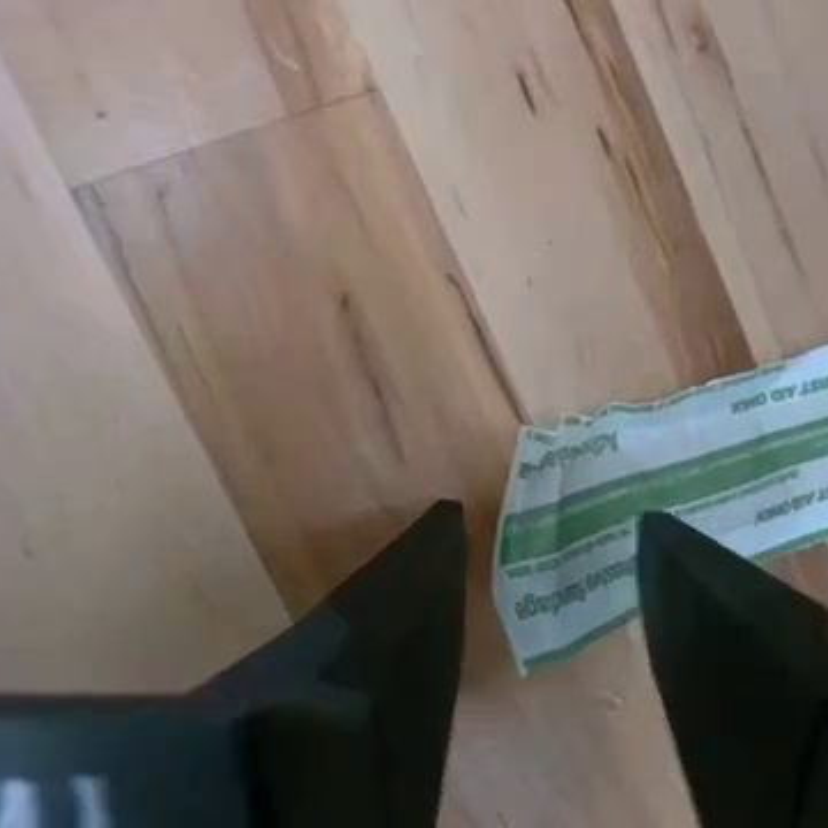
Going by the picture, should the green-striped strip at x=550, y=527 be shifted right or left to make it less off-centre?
Left.
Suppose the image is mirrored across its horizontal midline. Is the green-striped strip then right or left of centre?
Right.
